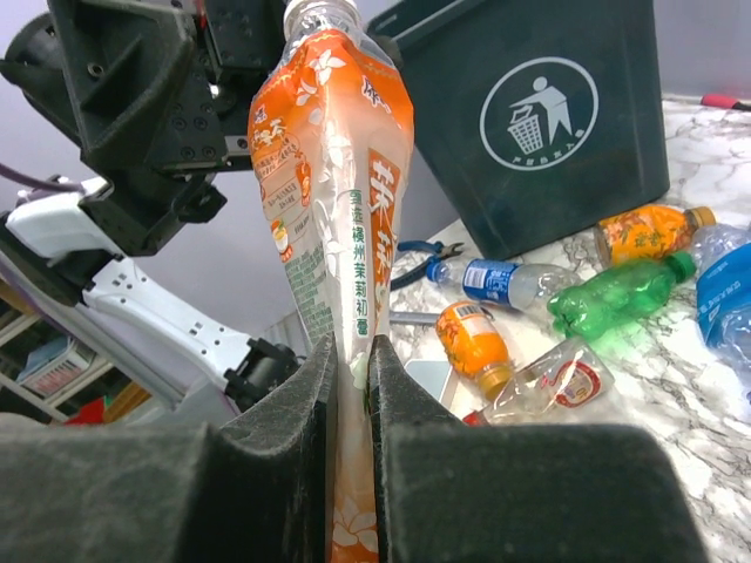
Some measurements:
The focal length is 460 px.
Input: In a left-right flipped copy of this picture, which side would the orange-banded bottle seen at (x=475, y=348) be on relative to the green bottle seen at (x=624, y=293), right or left?
Output: right
Input: Name the side of the green bottle seen at (x=624, y=293) where the orange-banded bottle seen at (x=475, y=348) is, left or right.
Output: left
